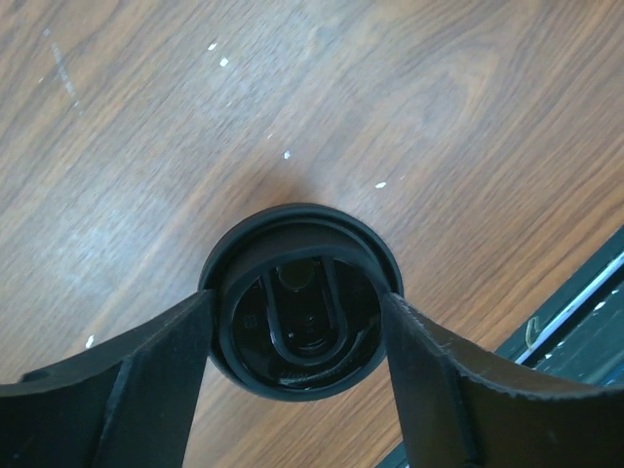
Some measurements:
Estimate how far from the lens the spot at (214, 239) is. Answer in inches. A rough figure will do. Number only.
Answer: 9
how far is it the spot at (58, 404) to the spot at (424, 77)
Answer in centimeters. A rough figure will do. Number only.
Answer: 25
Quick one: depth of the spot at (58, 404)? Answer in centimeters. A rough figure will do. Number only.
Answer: 6
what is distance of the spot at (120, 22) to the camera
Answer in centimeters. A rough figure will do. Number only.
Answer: 21
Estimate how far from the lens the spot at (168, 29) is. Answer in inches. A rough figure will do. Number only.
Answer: 8
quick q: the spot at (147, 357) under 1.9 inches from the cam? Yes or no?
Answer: no
